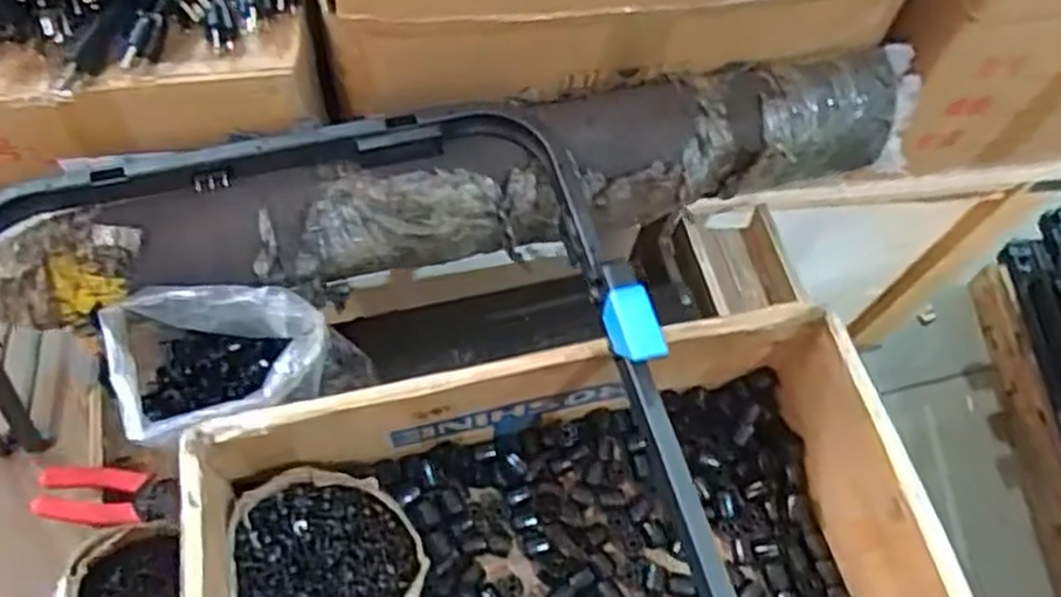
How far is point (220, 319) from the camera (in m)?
0.656
